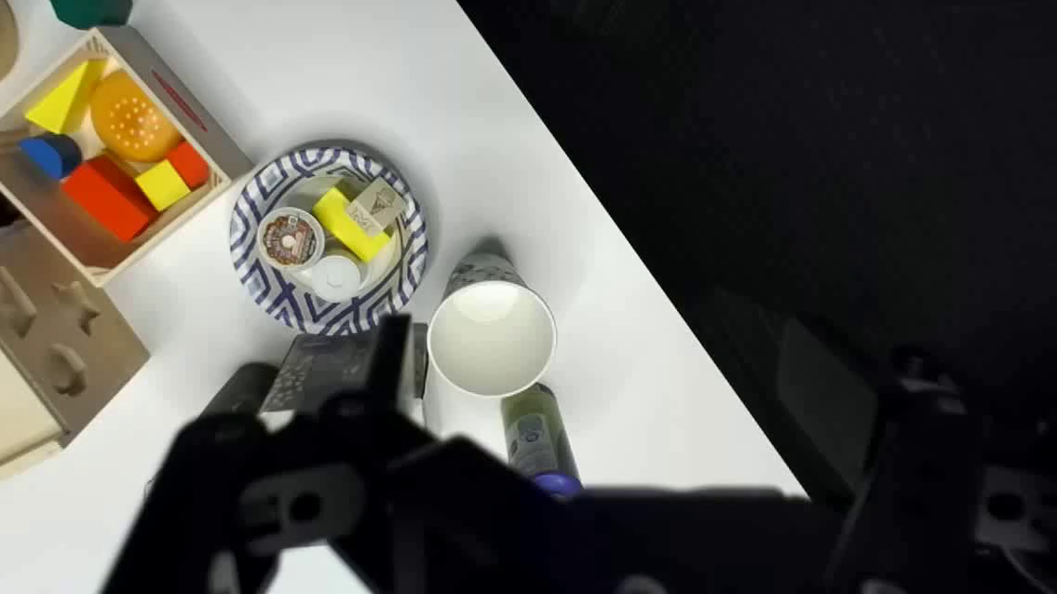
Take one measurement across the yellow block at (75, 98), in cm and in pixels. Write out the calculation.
Actual size ≈ 5.7 cm
Edges: (42, 128), (101, 76)
Size in pixels = √((101 − 42)² + (128 − 76)²) = 79 px
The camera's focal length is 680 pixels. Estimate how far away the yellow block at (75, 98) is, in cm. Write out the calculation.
Depth = focal length × actual size / size in pixels = 680 × 5.7 / 79 = 49.1 cm
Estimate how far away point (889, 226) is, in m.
1.28
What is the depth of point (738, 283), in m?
1.32
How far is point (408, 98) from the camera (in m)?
0.54
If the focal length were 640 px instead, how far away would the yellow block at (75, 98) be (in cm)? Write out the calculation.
Depth = focal length × actual size / size in pixels = 640 × 5.7 / 79 = 46.2 cm
